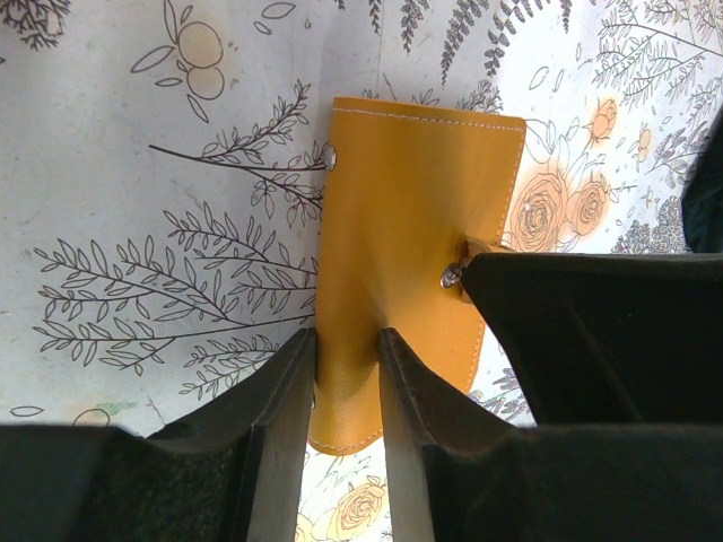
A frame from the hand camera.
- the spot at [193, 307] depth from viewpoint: 4.9 inches
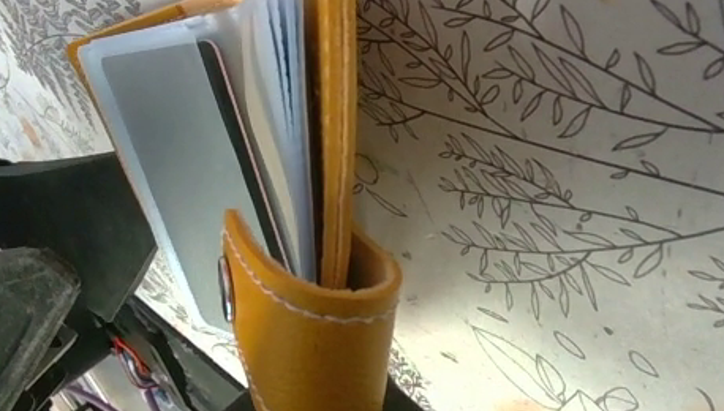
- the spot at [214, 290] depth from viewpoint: 7.7 inches
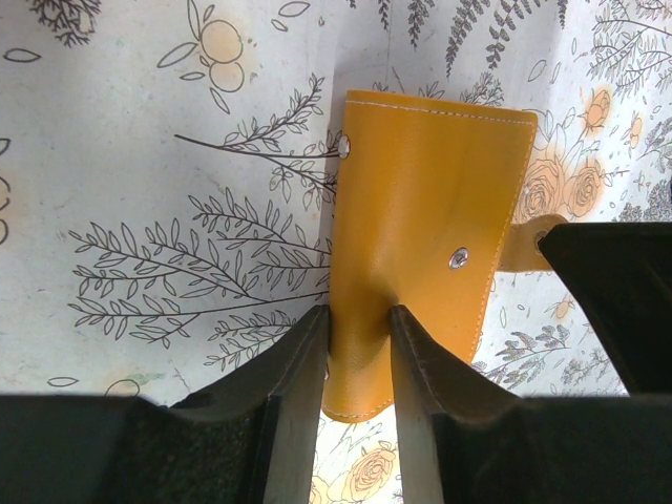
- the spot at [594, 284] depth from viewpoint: 5.1 inches
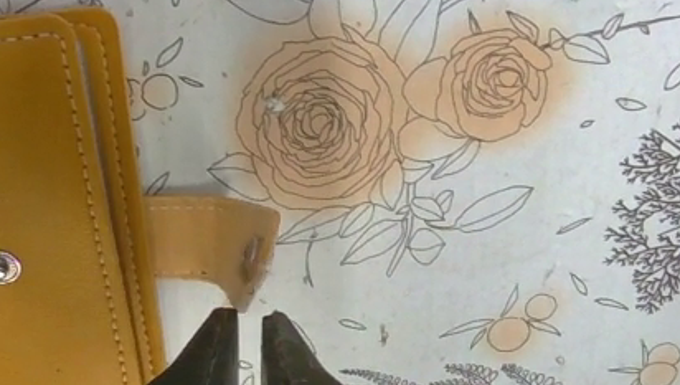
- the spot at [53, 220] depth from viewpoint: 5.7 inches
